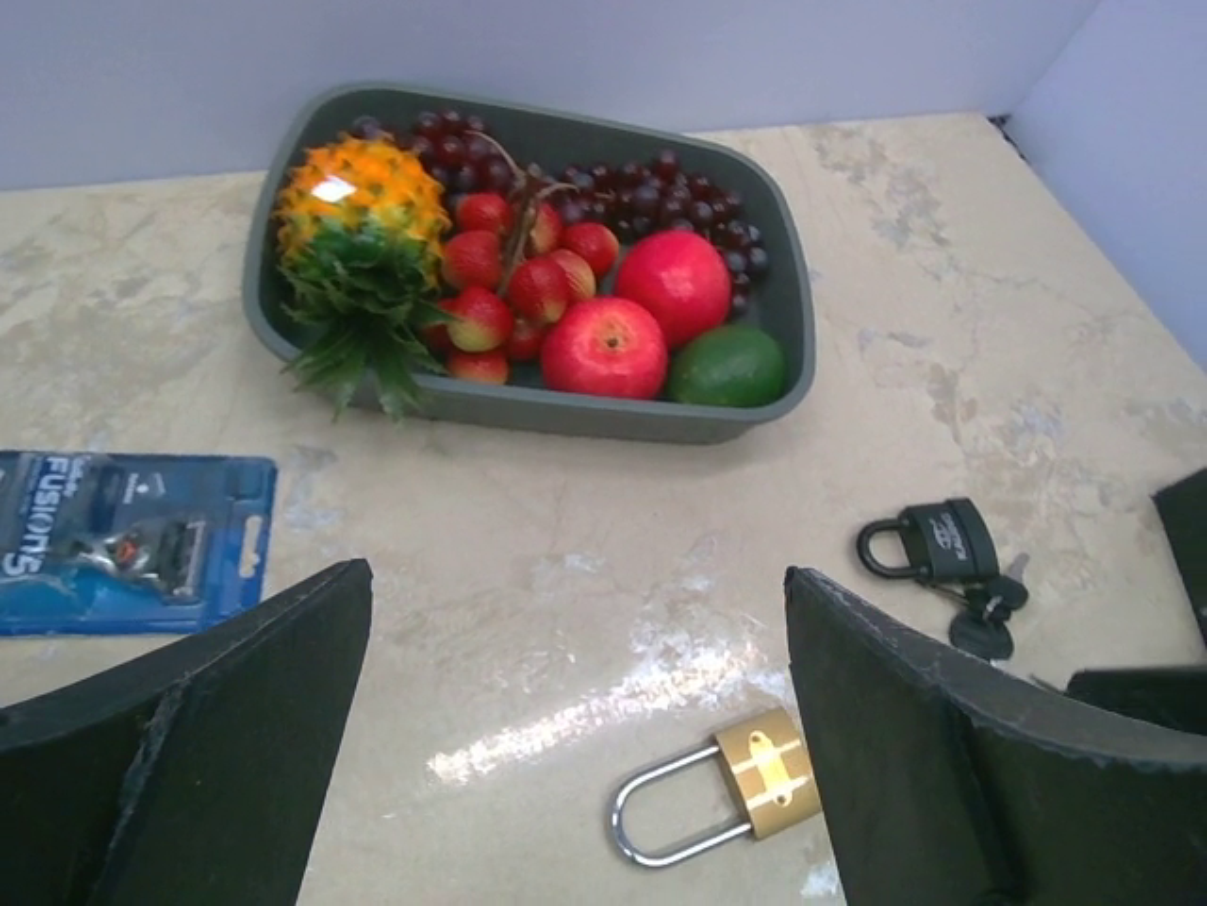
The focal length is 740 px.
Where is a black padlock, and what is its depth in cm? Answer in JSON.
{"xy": [945, 536], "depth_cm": 47.6}
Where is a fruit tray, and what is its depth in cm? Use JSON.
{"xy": [555, 140], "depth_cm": 54.9}
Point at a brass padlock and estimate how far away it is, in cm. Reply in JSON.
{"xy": [764, 755], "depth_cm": 39.1}
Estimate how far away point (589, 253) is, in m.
0.48
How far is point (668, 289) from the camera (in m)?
0.47
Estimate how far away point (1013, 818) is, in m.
0.06
